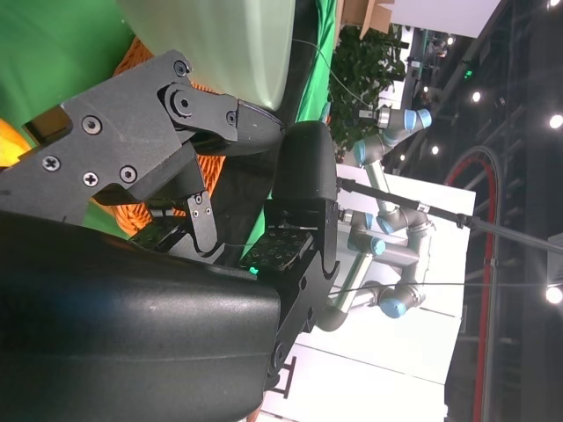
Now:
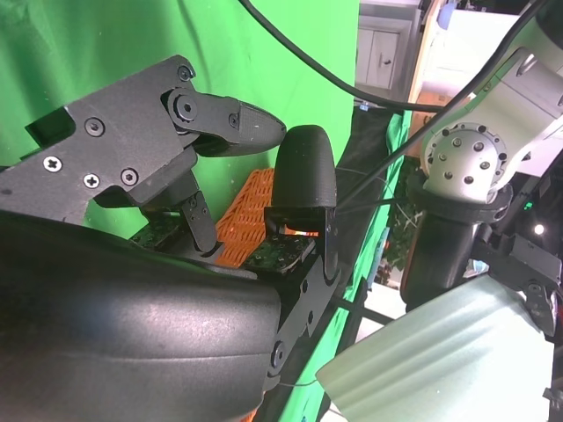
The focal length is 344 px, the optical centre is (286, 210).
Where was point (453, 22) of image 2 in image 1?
out of view
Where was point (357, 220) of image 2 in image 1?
[291, 89]
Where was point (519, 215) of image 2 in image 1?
[459, 86]
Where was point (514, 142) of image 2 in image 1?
out of view
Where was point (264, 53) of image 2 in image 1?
out of view
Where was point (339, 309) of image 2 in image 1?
hidden
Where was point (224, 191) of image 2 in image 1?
[116, 31]
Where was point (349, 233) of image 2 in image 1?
[284, 103]
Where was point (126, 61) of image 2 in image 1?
out of view
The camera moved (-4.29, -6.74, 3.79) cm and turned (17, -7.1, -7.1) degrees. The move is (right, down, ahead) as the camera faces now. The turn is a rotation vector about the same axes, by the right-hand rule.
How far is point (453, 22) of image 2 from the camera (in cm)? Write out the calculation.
Same point in image 1: out of view, so can't triangulate
Depth by eye ~ 194.8 cm
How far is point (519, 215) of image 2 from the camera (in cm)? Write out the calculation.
Same point in image 1: (459, 86)
Lens distortion: small
Without the rotation = (459, 86) rotated by (-17, 7.1, 7.1) degrees = (514, 213)
Shift in x = 514 - 519 = -5 px, too small to triangulate
Depth by eye ~ 455.4 cm
